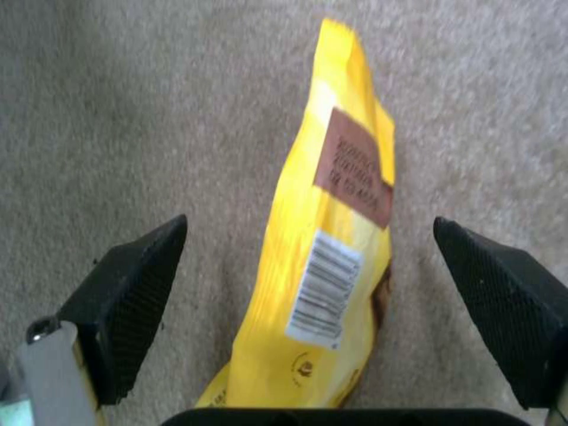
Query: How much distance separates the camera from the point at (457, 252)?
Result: That's 107 millimeters.
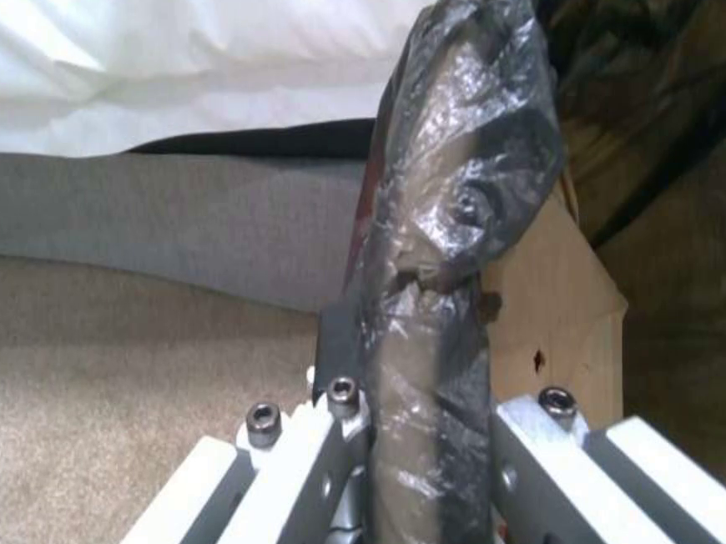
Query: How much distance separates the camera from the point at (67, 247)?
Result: That's 530 millimeters.
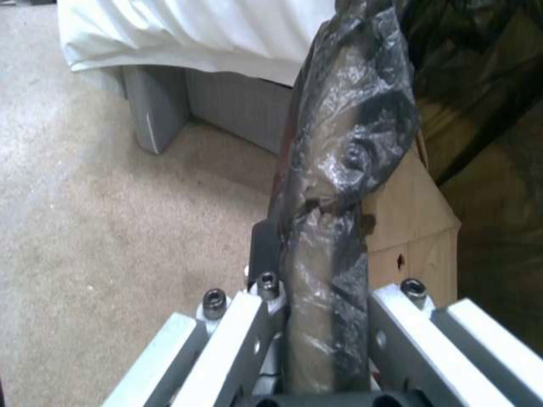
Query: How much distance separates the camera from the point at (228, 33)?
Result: That's 389 millimeters.
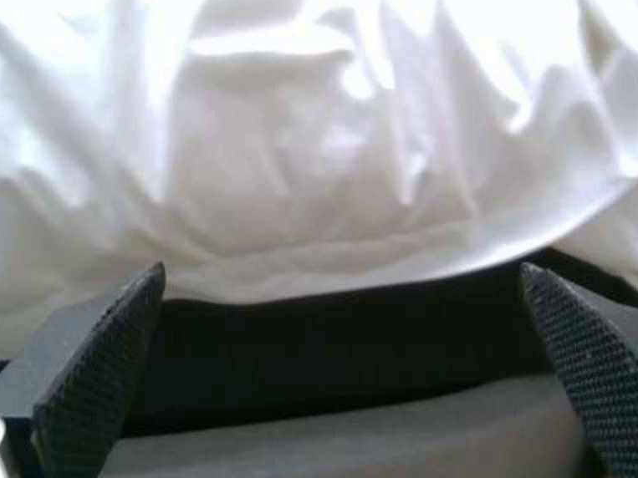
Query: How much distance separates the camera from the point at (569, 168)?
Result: That's 313 millimeters.
